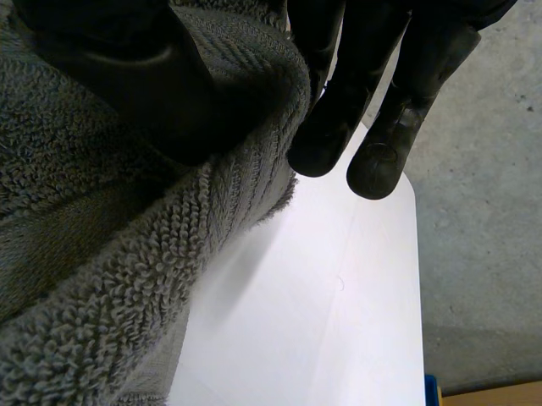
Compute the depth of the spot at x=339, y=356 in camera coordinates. The spot at x=339, y=356 appears at a camera distance of 0.240 metres.
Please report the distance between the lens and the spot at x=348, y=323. The distance from the camera to the spot at x=348, y=323 comes out to 0.266 metres.
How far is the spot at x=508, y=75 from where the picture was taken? Along the camera's viewing axis, the spot at x=508, y=75 is 0.505 metres out.
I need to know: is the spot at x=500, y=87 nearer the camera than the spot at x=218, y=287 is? No.
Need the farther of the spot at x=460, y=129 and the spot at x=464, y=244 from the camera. Of the spot at x=460, y=129 and the spot at x=464, y=244, the one sitting further away is the spot at x=464, y=244.
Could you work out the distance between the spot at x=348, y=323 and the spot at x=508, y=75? The Euclidean distance from the spot at x=348, y=323 to the spot at x=508, y=75 measures 0.482 metres.
